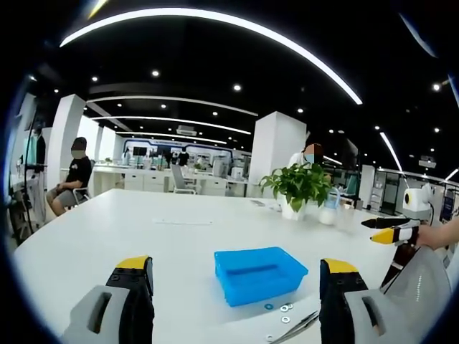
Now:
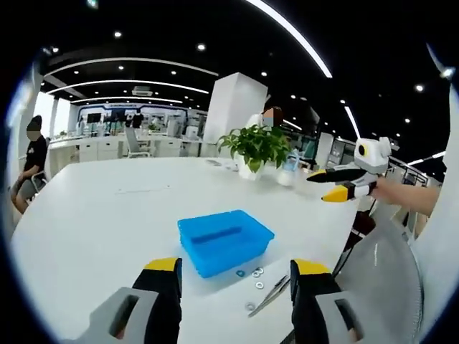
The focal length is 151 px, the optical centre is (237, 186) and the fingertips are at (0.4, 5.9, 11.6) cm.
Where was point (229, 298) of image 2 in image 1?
[251, 328]
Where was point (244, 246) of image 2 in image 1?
[277, 281]
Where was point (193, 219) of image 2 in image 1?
[230, 252]
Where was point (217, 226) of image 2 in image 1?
[254, 262]
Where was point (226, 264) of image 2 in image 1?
[256, 296]
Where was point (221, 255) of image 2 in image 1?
[251, 286]
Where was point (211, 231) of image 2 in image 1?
[247, 266]
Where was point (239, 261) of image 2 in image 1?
[270, 295]
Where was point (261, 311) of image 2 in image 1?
[281, 343]
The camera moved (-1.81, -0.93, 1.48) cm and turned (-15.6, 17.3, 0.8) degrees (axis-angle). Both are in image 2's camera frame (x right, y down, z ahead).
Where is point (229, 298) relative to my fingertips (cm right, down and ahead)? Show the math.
Same point in image 1: (251, 328)
Lens distortion: too large to triangulate
Depth by eye ~ 19.3 cm
Right of the camera ~ -1.3 cm
Down from the camera ~ 17.9 cm
From the fingertips = (right, down, depth) - fingertips = (-1.3, 17.9, 19.3) - (0.4, 5.9, 11.6) = (-1.7, 12.0, 7.7) cm
Between the fingers? no
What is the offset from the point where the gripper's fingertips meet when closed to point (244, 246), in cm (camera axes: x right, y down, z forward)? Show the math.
Same point in image 1: (277, 281)
Lens distortion: too large to triangulate
Depth by eye ~ 25.1 cm
Right of the camera ~ 1.3 cm
Down from the camera ~ 10.5 cm
From the fingertips = (right, down, depth) - fingertips = (1.3, 10.5, 25.1) - (0.4, 5.9, 11.6) = (0.9, 4.6, 13.5) cm
Between the fingers? no
